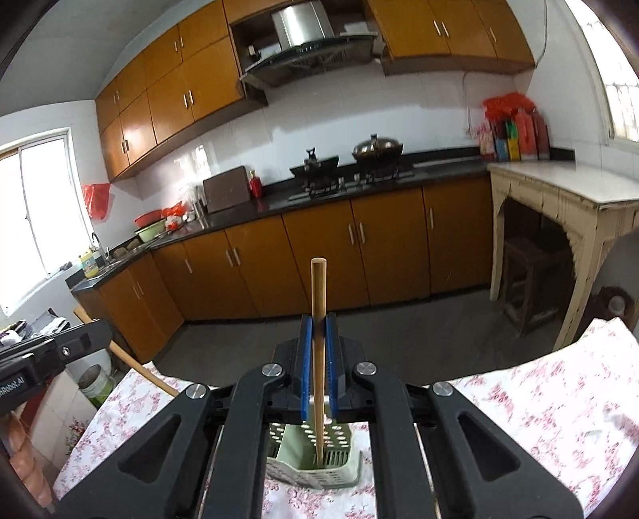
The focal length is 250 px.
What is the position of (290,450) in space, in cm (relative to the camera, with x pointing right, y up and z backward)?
(-2.9, -19.3, -19.1)

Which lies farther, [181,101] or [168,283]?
[168,283]

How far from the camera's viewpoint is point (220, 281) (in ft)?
5.151

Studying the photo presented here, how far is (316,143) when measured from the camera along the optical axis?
5.339ft

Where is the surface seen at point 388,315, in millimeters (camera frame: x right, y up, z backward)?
(416, -337, -1411)

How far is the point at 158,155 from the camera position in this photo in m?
1.691

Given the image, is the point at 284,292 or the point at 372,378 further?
the point at 284,292

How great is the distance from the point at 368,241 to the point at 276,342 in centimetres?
81.6

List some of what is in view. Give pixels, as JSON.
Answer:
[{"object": "bucket", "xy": [94, 383]}, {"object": "pale green perforated utensil holder", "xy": [311, 465]}]

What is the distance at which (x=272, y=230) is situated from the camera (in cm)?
135.2

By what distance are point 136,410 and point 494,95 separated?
2487 millimetres

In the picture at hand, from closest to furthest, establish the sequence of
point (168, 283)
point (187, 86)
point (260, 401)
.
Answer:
point (260, 401) < point (187, 86) < point (168, 283)

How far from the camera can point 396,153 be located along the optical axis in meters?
1.283

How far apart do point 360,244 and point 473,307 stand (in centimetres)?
77.9

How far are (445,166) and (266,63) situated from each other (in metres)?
1.233

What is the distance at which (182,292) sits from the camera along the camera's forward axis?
1.685 m

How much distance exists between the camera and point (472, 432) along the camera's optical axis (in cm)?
4.8

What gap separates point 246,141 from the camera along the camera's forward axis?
1691 millimetres
